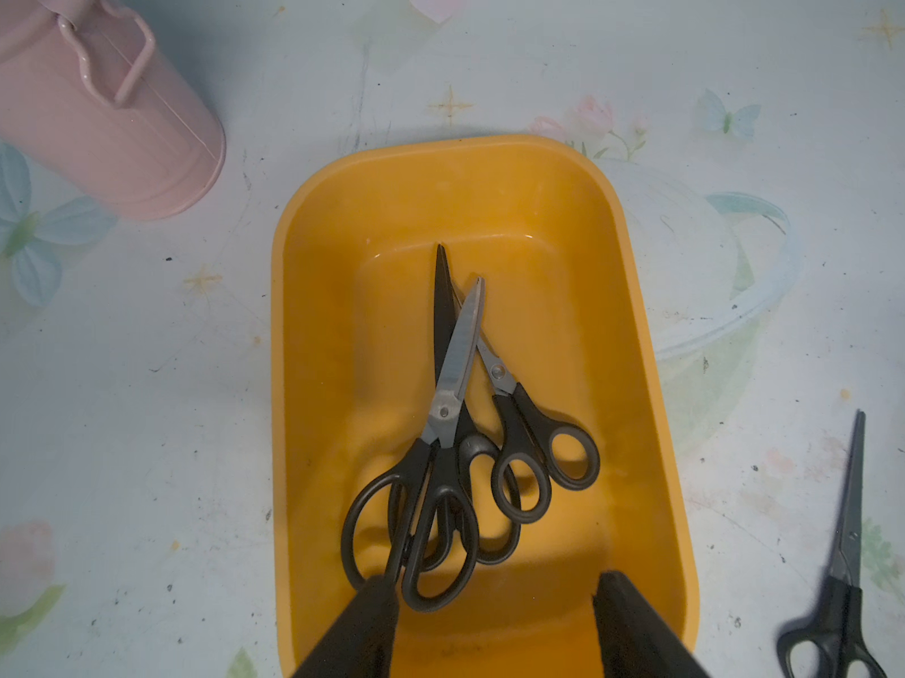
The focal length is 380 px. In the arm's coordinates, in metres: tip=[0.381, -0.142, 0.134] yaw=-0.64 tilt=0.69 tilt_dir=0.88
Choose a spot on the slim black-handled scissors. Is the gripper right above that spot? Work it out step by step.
Slim black-handled scissors: at (833, 629)
Spot straight below the gripper: (489, 502)
Error right in the picture ≈ 0.186 m
Error up in the picture ≈ -0.062 m
Picture right, in the arm's axes = (cos(yaw), sin(yaw)) = (cos(-0.64), sin(-0.64)) = (0.802, -0.597)
Picture up, in the arm's axes = (-sin(yaw), cos(yaw)) = (0.597, 0.802)
Move = error right * picture right + error up * picture up = 0.186 * (0.802, -0.597) + (-0.062) * (0.597, 0.802) = (0.112, -0.161) m
Target = tip + move = (0.381, -0.142) + (0.112, -0.161) = (0.493, -0.303) m
Length of the move = sqrt(0.112^2 + (-0.161)^2) = 0.196 m
Lined up (within 0.02 m)? 0.196 >= 0.02, so no
